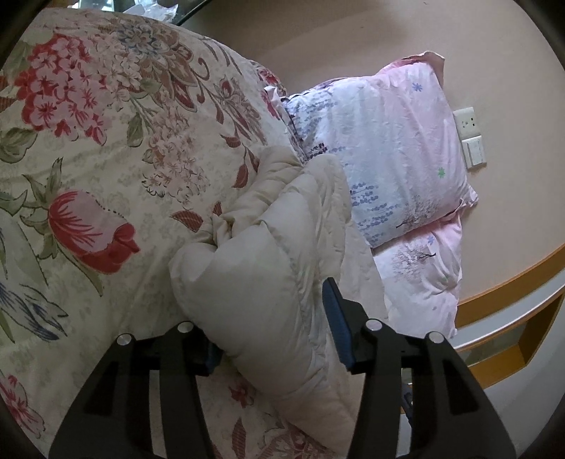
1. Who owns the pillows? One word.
Unknown
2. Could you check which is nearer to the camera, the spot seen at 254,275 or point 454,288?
the spot seen at 254,275
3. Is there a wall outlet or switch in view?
Yes, there is one on the wall near the pillows.
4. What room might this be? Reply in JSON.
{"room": "bedroom"}
